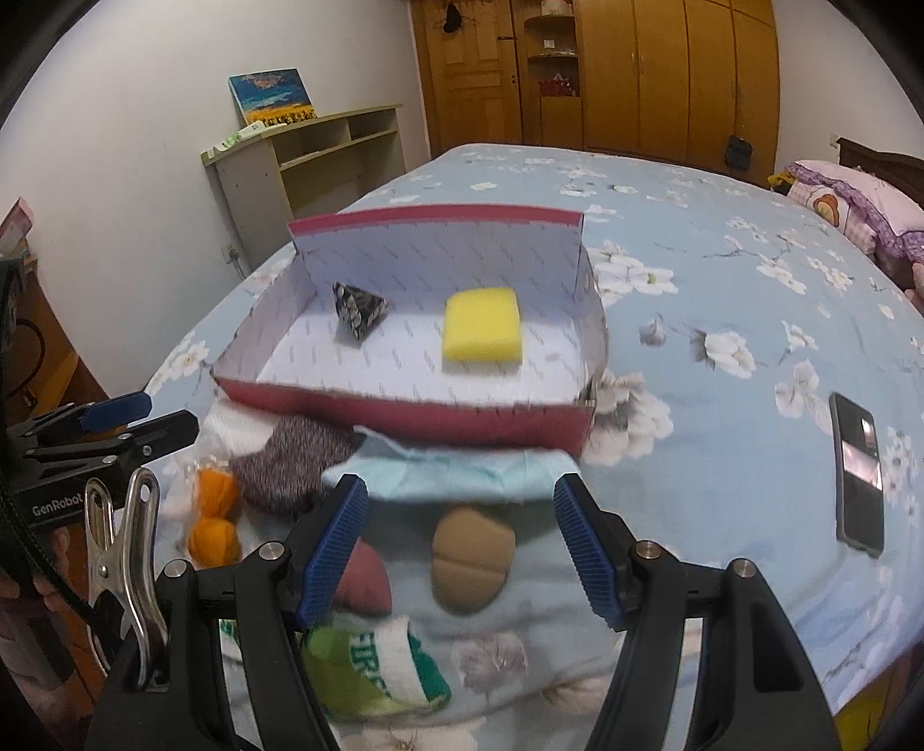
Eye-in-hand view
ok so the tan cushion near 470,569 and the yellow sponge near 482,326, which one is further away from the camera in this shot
the yellow sponge

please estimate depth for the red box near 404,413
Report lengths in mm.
194 millimetres

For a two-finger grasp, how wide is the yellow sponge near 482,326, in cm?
5.8 centimetres

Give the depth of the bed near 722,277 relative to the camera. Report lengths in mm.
346 millimetres

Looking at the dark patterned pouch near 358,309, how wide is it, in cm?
3.5 centimetres

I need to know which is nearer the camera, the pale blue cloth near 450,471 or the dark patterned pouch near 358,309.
the pale blue cloth

